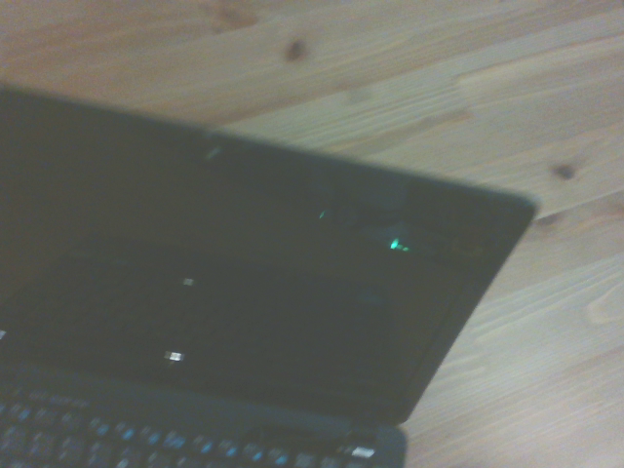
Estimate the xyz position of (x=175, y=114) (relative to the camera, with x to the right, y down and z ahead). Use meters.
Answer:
(-0.106, -0.100, 0.466)

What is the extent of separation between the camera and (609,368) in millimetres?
429

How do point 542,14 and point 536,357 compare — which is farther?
point 542,14

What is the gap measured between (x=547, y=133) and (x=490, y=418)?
0.780ft

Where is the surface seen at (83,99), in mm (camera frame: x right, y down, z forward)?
(-175, -110, 461)

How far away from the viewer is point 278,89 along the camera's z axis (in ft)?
1.580

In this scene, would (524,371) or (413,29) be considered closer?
(524,371)

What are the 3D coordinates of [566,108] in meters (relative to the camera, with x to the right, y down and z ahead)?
(0.216, -0.111, 0.500)

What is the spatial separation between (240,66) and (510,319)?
0.290 metres

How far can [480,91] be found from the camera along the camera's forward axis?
19.59 inches

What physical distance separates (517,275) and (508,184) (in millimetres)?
76

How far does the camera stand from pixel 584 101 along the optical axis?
1.652 feet

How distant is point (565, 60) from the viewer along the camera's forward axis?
51.4cm

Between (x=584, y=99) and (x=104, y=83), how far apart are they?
0.396 metres

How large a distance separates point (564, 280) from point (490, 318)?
2.63 inches

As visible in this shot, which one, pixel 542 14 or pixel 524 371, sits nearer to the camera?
pixel 524 371

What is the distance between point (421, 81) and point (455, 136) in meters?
0.057

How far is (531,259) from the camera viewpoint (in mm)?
452

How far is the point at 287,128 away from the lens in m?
0.472

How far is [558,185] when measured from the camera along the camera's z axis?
0.476 meters

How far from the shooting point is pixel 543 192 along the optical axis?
47.3cm
